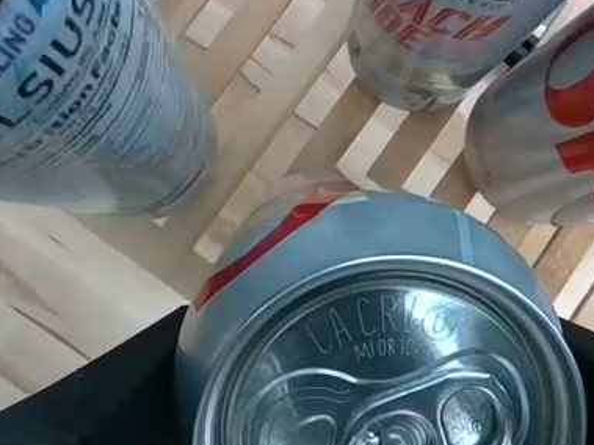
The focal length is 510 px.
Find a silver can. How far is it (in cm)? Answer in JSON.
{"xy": [378, 384], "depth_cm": 7.3}
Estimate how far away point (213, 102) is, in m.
0.203
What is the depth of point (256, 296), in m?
0.072
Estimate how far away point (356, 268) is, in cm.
7.0
